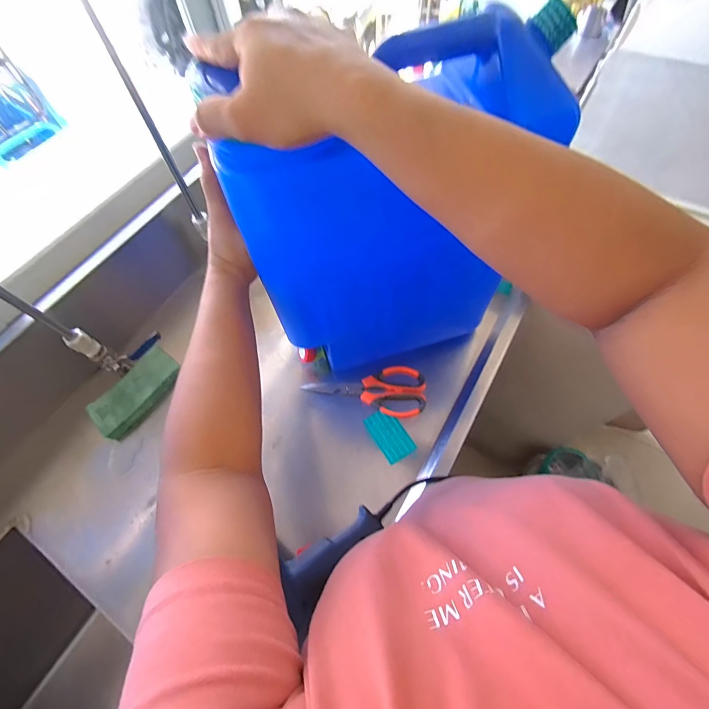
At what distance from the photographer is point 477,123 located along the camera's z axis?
0.202 metres

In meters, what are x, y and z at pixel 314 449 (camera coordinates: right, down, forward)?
(-0.090, 0.215, 0.816)

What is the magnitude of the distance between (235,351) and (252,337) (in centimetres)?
4.0

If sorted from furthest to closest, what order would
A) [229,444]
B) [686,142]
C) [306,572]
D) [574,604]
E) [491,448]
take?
[491,448] → [686,142] → [306,572] → [229,444] → [574,604]

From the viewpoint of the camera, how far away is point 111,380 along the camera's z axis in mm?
658

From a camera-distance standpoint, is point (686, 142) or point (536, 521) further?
point (686, 142)

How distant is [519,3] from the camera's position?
5.926 ft

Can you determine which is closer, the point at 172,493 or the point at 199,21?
the point at 172,493

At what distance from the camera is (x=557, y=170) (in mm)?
197

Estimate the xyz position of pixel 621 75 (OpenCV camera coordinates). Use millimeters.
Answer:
(664, -693, 897)

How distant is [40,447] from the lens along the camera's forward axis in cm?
67.0

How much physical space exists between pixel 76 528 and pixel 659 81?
4.965 ft

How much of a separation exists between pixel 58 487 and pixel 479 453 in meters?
1.261

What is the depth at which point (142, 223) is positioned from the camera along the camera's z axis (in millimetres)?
605

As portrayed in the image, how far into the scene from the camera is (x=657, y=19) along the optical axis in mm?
899

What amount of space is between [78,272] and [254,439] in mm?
418

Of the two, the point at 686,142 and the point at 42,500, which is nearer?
the point at 42,500

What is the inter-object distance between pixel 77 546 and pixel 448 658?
56.9 cm

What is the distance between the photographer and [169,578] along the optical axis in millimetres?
218

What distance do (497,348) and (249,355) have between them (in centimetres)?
41.0

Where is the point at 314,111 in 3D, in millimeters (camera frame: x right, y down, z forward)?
(-24, -144, 215)

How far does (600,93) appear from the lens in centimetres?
85.8

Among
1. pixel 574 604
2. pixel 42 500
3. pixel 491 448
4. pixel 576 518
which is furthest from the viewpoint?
pixel 491 448
